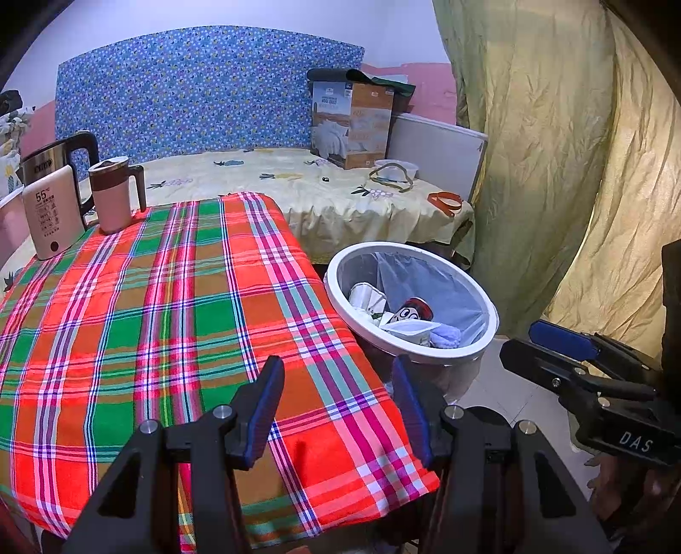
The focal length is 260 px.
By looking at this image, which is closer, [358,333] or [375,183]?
[358,333]

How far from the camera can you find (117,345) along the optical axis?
0.633ft

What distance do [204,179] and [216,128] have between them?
0.578 meters

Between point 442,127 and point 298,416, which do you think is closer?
point 298,416

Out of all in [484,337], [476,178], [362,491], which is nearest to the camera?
[362,491]

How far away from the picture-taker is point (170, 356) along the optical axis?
20.3 cm

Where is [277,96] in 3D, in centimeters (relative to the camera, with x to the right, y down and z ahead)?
(-35.5, -117.0, 121.0)

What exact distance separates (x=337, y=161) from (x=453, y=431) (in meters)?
1.488

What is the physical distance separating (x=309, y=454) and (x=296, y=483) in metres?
0.025

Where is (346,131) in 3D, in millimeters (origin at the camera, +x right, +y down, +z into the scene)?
(50, -838, 1178)

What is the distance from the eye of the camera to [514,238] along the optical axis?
2.849 feet

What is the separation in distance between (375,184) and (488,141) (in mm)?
566

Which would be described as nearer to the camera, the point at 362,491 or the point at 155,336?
the point at 362,491

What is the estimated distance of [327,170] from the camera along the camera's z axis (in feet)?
3.900

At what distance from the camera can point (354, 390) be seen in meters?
0.213

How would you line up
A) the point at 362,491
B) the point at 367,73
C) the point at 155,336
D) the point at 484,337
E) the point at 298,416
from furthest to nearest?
the point at 367,73 → the point at 484,337 → the point at 155,336 → the point at 298,416 → the point at 362,491

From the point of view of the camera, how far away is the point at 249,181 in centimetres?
89.3

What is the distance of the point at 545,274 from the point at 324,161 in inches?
48.95

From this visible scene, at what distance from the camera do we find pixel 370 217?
0.816m

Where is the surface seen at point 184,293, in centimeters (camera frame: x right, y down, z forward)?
(-17.8, 0.0, 26.9)

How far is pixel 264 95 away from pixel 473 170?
121.5 centimetres

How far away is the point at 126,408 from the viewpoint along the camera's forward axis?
0.493 ft

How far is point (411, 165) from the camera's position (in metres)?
1.262
